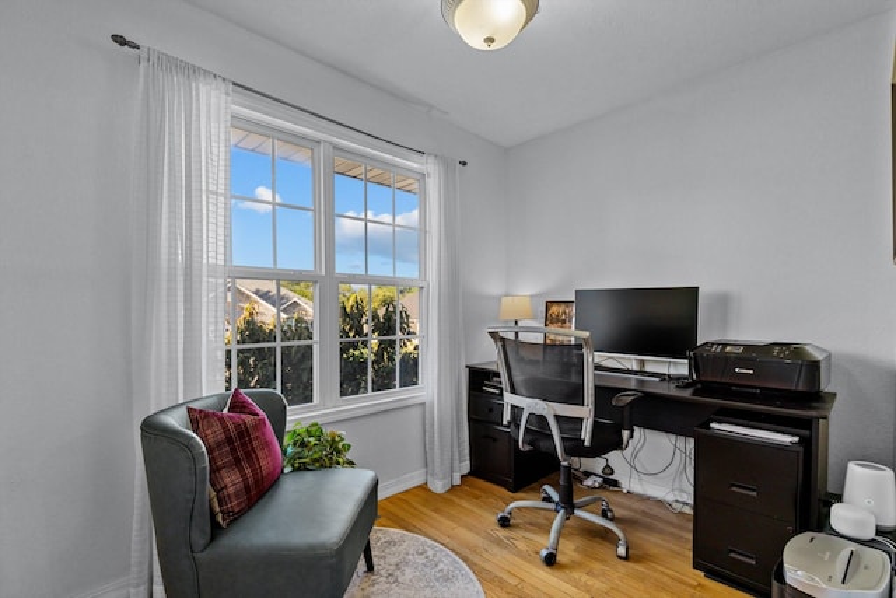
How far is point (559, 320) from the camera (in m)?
3.287
